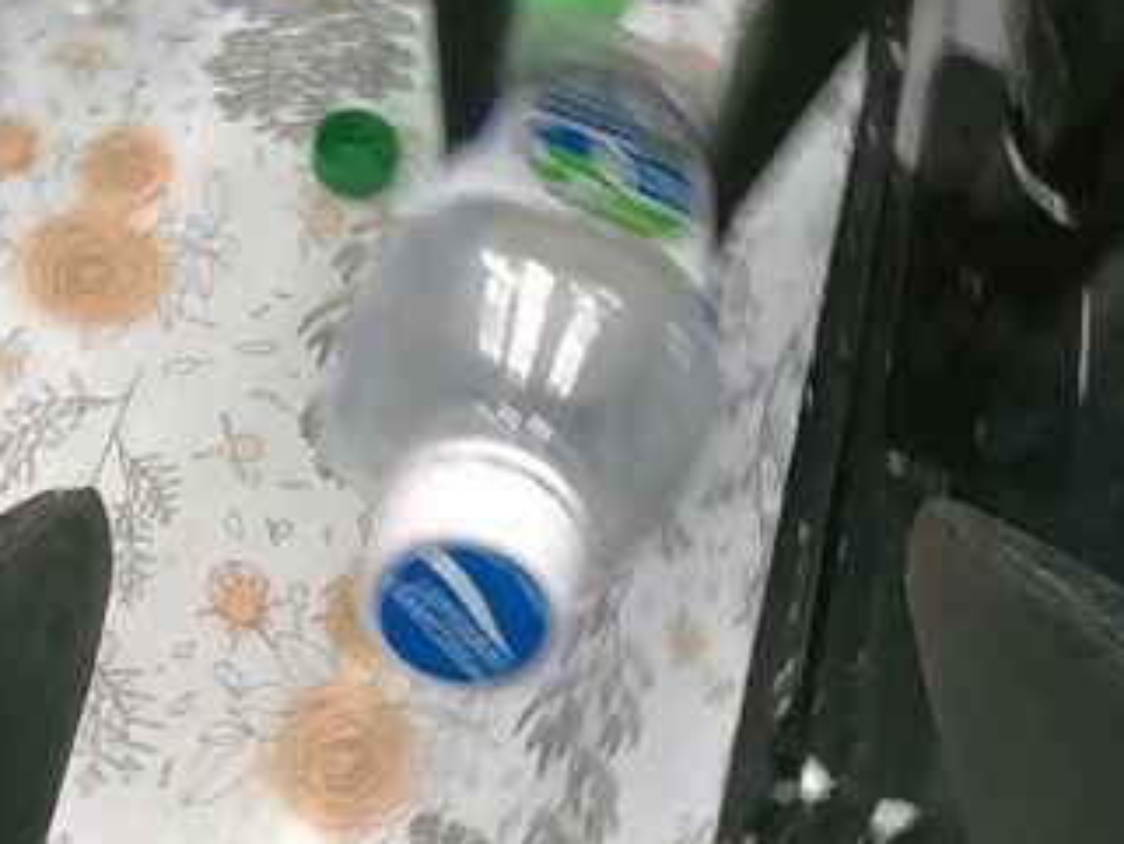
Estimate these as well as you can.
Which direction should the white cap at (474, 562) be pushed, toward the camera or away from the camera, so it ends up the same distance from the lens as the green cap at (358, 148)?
Away from the camera.

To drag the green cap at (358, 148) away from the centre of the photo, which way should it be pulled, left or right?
Left.

